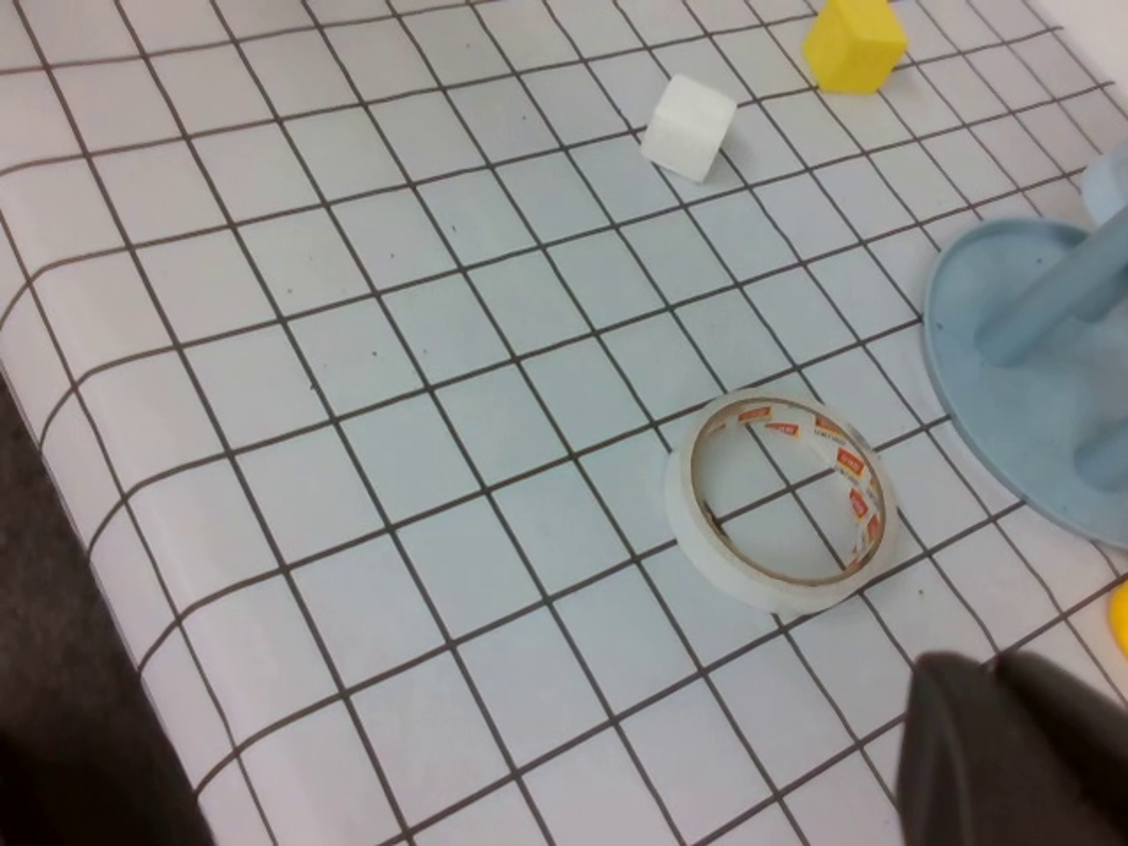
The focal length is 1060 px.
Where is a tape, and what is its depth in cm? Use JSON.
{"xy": [801, 422], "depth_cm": 45.8}
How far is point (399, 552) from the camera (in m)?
0.388
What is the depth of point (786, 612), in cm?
41.7
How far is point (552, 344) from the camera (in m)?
0.451
